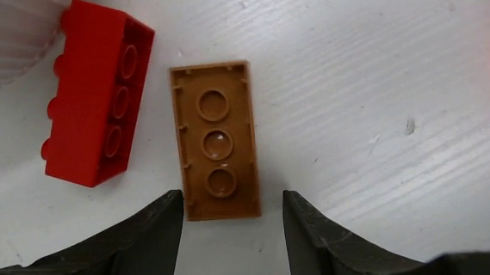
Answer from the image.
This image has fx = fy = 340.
[request] 0.05 m wide hole, the red lego @ 99,93 pass or not
Write 1 for yes and 0 for no.
[reply] 1
[request] Longest side of the red lego @ 99,93 — how long?
[reply] roughly 0.06 m
[request] Which is closer to where the photo was taken from, the brown lego @ 215,139 or the red lego @ 99,93?
[reply] the red lego
